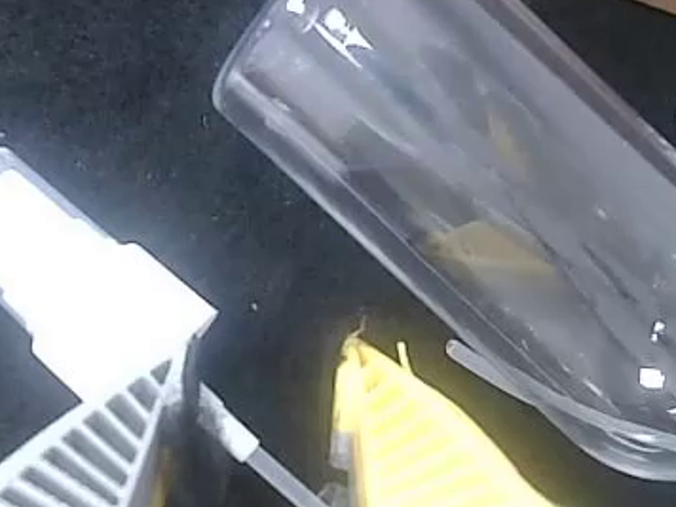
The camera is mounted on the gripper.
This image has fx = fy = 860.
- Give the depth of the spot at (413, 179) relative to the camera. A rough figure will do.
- 13 centimetres or so.
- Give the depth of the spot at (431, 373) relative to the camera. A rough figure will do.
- 15 centimetres or so.
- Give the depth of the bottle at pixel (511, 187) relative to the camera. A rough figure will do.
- 12 centimetres or so.
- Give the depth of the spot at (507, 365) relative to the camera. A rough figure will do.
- 13 centimetres or so.
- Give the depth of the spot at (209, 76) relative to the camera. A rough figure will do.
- 15 centimetres or so.
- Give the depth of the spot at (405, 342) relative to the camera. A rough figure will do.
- 15 centimetres or so.
